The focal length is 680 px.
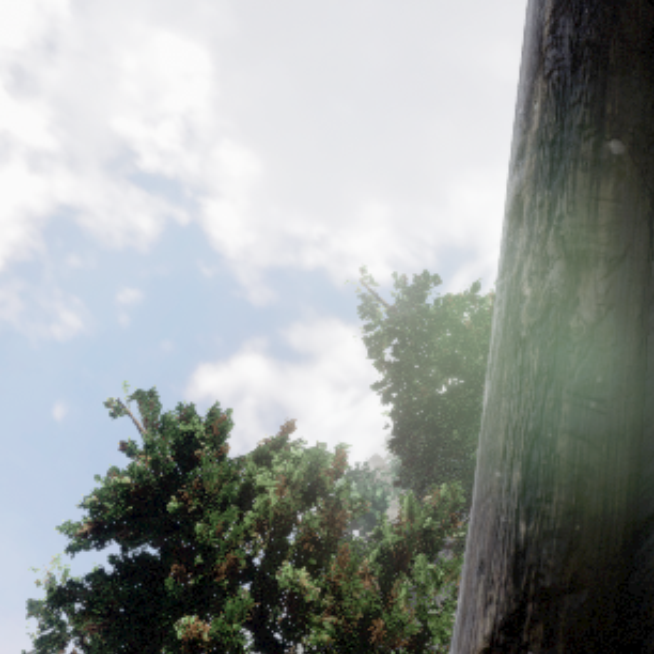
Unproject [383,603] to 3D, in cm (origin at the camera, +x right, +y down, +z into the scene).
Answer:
(61, 303, 843)

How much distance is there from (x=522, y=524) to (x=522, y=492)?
0.07 meters

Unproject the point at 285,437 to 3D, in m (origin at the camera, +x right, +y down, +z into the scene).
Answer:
(-0.60, 1.45, 9.86)

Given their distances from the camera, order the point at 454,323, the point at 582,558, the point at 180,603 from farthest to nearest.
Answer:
the point at 454,323, the point at 180,603, the point at 582,558

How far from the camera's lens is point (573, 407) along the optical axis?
1741 millimetres

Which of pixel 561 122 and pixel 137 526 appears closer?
pixel 561 122

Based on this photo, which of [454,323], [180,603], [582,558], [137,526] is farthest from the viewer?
[454,323]

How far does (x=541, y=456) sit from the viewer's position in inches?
68.3

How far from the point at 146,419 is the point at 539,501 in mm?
9435

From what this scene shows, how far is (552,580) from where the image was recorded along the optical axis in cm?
172

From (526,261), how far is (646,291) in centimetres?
30

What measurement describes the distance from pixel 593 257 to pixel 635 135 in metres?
0.36

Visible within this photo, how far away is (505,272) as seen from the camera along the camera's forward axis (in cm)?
195

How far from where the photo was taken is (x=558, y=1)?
6.10 feet

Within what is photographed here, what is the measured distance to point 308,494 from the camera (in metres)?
8.28

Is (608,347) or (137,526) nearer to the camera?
(608,347)

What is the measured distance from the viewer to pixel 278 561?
915 cm

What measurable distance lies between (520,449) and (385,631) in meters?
6.29

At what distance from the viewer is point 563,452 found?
174 cm

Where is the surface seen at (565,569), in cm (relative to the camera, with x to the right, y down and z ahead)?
(54, 54, 172)

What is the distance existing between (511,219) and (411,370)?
632 inches

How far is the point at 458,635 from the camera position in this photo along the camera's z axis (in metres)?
1.92
